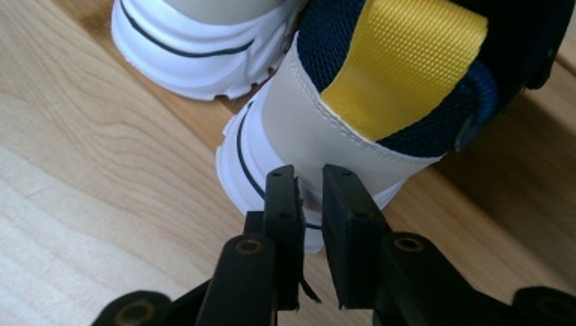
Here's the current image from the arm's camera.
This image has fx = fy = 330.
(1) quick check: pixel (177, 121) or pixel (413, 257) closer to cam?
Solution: pixel (413, 257)
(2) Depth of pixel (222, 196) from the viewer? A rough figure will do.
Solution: about 163 millimetres
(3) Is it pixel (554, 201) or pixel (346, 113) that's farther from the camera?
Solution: pixel (554, 201)
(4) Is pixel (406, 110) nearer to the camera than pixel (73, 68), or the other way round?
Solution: pixel (406, 110)
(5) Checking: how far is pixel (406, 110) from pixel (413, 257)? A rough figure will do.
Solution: about 48 millimetres
